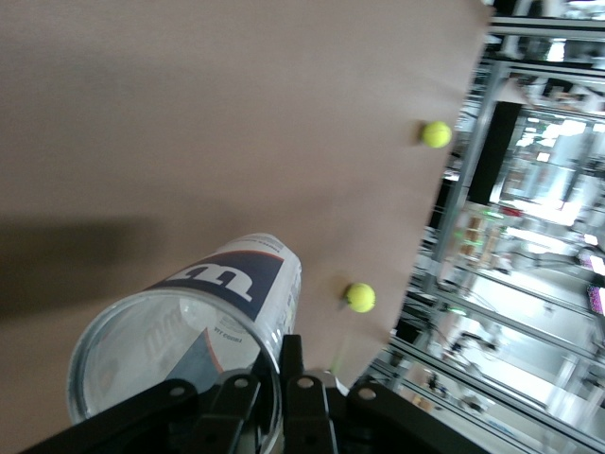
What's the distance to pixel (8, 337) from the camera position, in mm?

Approximately 273 mm.

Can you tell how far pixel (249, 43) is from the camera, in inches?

Approximately 14.7 in.

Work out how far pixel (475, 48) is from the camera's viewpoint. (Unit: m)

Approximately 1.101 m.

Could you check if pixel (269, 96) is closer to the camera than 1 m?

Yes.

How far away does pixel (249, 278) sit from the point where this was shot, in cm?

Approximately 17.1 cm.

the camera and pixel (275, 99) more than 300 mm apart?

Yes.

